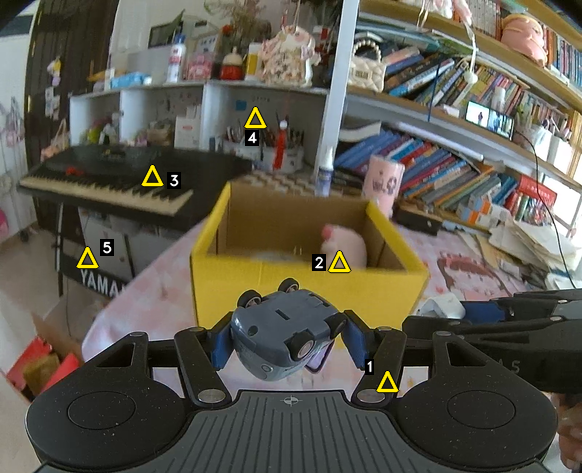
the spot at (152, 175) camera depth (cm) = 66
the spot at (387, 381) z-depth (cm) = 6
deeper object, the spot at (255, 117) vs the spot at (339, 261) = spot at (255, 117)
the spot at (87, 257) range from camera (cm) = 130
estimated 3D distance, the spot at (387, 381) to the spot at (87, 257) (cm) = 176
